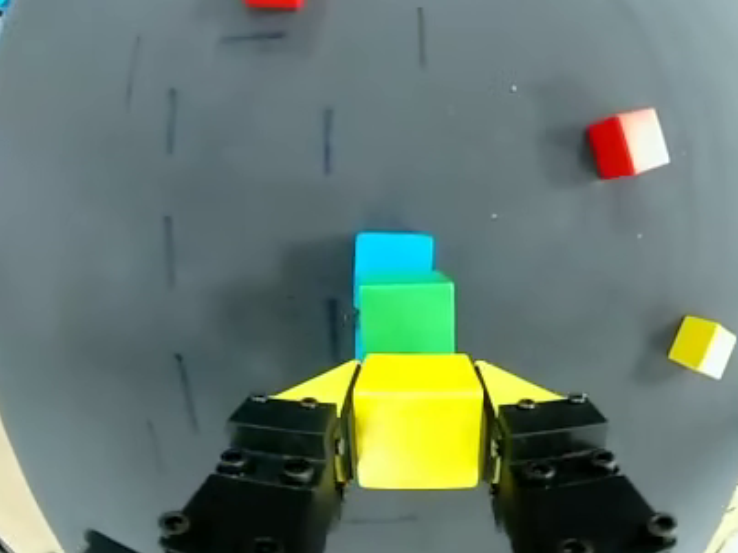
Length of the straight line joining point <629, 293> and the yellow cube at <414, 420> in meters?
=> 0.166 m
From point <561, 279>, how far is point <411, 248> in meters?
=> 0.089 m
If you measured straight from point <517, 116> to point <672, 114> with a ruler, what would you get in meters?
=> 0.116 m
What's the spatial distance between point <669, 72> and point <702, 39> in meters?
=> 0.064 m
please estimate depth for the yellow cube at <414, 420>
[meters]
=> 0.088 m
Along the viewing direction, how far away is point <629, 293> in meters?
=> 0.183 m
